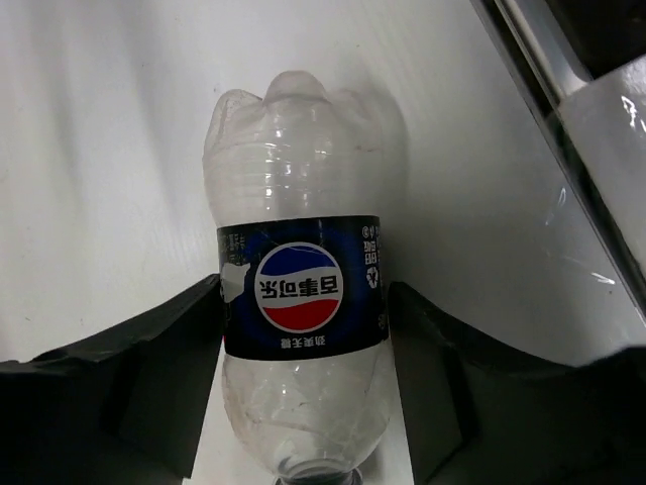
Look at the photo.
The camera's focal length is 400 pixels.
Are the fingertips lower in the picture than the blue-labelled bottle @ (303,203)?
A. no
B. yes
B.
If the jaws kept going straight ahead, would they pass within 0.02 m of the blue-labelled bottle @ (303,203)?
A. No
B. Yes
A.
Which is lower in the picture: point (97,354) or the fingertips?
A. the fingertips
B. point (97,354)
B.
